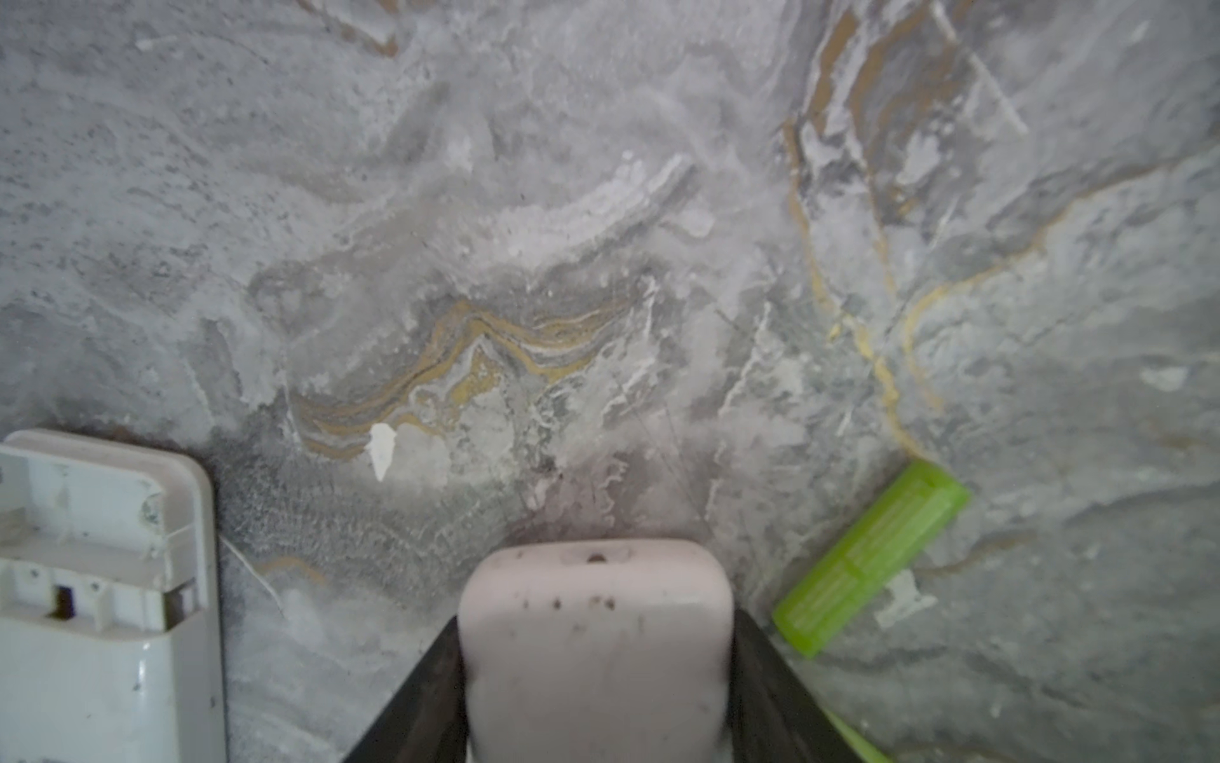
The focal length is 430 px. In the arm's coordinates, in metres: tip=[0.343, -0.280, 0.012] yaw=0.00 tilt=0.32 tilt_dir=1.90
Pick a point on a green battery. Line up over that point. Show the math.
Green battery: pixel (925, 496)
Spot straight below the gripper: (593, 641)
Error right in the picture ≈ 0.062 m
Error up in the picture ≈ 0.035 m
Picture right, in the arm's axes = (cos(yaw), sin(yaw)) = (cos(0.00), sin(0.00)) = (1.000, 0.000)
Picture up, in the arm's axes = (-sin(yaw), cos(yaw)) = (0.000, 1.000)
Move = error right · picture right + error up · picture up = 0.062 · (1.000, 0.000) + 0.035 · (0.000, 1.000) = (0.062, 0.035) m
Goal = tip + move = (0.343, -0.280) + (0.062, 0.035) = (0.405, -0.245) m
Distance to move = √(0.062² + 0.035²) = 0.071 m
Lined up to begin with (within 0.02 m)? 0.071 ≥ 0.02, so no
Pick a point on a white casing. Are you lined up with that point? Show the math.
White casing: pixel (112, 687)
Spot straight below the gripper: (593, 641)
Error right in the picture ≈ -0.114 m
Error up in the picture ≈ -0.015 m
Picture right, in the arm's axes = (cos(yaw), sin(yaw)) = (cos(0.00), sin(0.00)) = (1.000, 0.000)
Picture up, in the arm's axes = (-sin(yaw), cos(yaw)) = (0.000, 1.000)
Move = error right · picture right + error up · picture up = -0.114 · (1.000, 0.000) + (-0.015) · (0.000, 1.000) = (-0.114, -0.015) m
Goal = tip + move = (0.343, -0.280) + (-0.114, -0.015) = (0.229, -0.295) m
Distance to move = √((-0.114)² + (-0.015)²) = 0.115 m
Lined up (within 0.02 m)? 0.115 ≥ 0.02, so no
